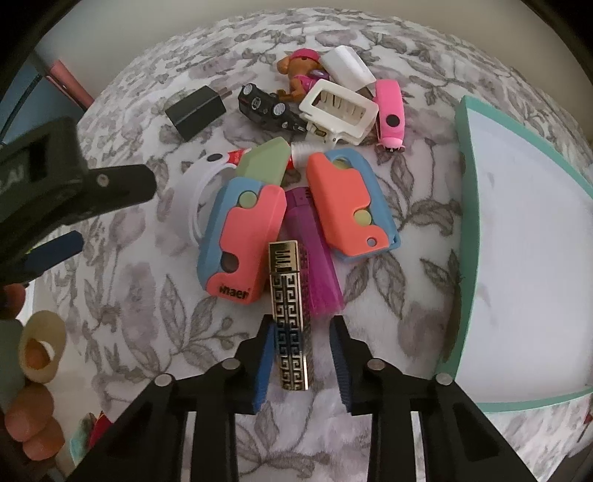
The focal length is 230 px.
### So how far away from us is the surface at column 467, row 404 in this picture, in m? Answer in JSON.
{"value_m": 0.049}

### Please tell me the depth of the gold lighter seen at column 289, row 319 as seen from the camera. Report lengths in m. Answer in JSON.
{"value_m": 0.111}

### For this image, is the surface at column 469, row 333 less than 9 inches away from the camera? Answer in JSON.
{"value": true}

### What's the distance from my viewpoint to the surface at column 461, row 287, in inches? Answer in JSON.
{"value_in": 4.3}

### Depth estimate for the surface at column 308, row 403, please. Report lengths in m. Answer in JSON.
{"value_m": 0.121}

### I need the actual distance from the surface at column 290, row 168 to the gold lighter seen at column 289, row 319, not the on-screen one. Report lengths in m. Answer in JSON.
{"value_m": 0.097}

